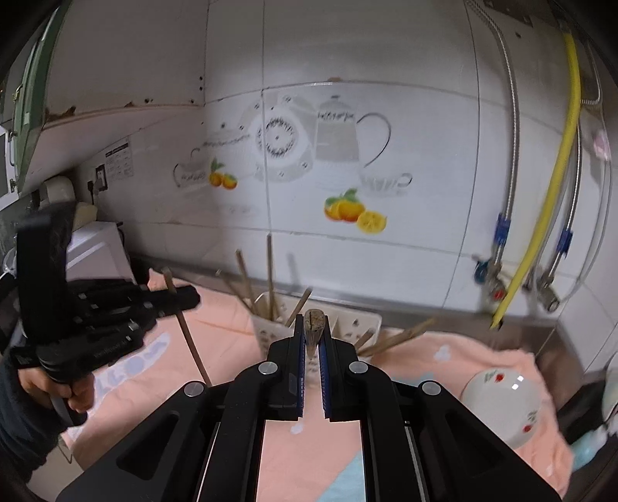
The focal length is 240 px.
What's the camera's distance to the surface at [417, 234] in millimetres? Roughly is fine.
342 mm.

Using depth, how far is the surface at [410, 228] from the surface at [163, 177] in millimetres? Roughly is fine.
514 mm.

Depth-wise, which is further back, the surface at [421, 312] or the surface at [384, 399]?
The surface at [421, 312].

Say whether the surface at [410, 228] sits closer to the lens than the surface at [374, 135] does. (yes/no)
No.

